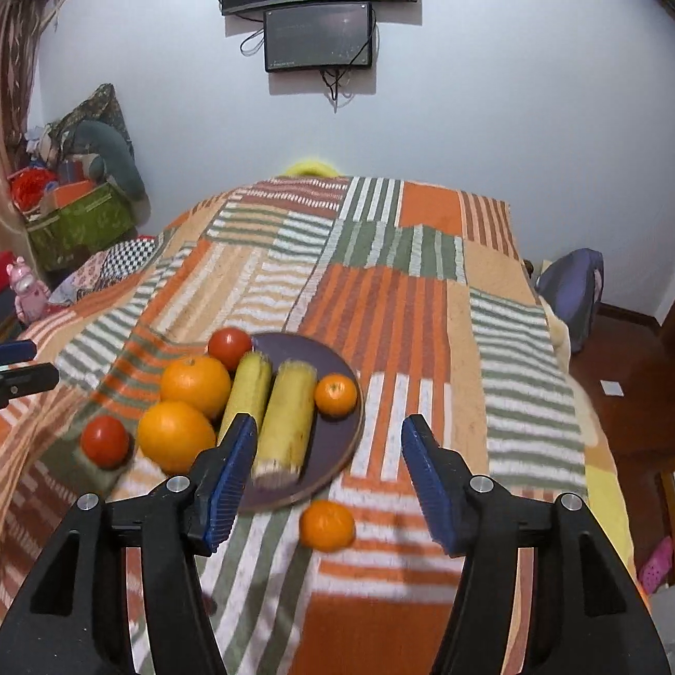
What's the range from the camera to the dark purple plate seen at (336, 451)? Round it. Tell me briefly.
It's about 23 centimeters away.
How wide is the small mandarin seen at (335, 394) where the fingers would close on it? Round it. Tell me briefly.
Approximately 4 centimeters.
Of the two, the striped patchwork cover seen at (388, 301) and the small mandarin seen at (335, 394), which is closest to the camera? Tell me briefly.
Going with the small mandarin.
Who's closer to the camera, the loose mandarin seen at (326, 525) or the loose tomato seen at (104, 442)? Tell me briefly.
The loose mandarin is the nearer one.
